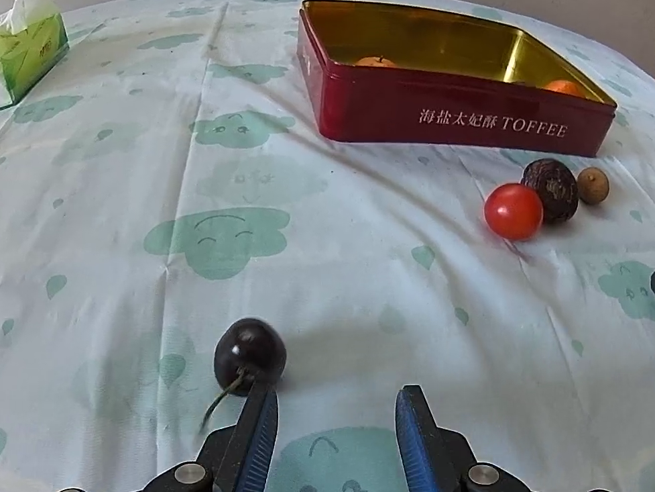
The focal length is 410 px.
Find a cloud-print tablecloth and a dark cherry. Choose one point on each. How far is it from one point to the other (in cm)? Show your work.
Cloud-print tablecloth: at (225, 237), depth ≈ 18.8 cm
Dark cherry: at (250, 352), depth ≈ 13.6 cm
Difference across the image ≈ 5.1 cm
Depth difference = 18.8 - 13.6 = 5.2 cm
Straight-line distance = √(difference across the image² + depth difference²) = √(5.1² + 5.2²) = 7.3 cm
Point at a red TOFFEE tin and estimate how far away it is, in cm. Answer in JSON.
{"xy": [466, 126], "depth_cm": 24.9}
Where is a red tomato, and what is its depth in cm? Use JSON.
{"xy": [513, 211], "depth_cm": 18.9}
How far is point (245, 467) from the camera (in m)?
0.082
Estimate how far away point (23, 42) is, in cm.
26.4
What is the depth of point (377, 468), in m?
0.131
